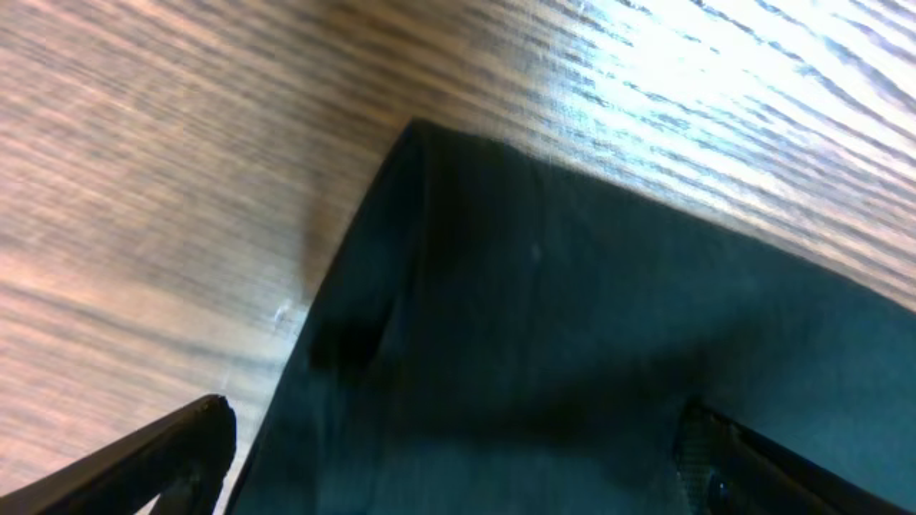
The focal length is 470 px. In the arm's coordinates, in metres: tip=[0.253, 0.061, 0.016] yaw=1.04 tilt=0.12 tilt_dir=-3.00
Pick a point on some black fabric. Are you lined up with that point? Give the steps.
Black fabric: at (536, 306)
Spot straight below the gripper: (463, 357)
Error right in the image ≈ 0.018 m
Error up in the image ≈ 0.015 m
Image right, in the arm's axes = (cos(yaw), sin(yaw)) = (cos(1.04), sin(1.04)) = (0.506, 0.862)
Image up, in the arm's axes = (-sin(yaw), cos(yaw)) = (-0.862, 0.506)
Move = error right × image right + error up × image up = 0.018 × (0.506, 0.862) + 0.015 × (-0.862, 0.506) = (-0.004, 0.023) m
New position = tip + move = (0.253, 0.061) + (-0.004, 0.023) = (0.249, 0.084) m
Length of the move = √((-0.004)² + 0.023²) = 0.023 m
Lined up (within 0.02 m)? 0.023 ≥ 0.02, so no
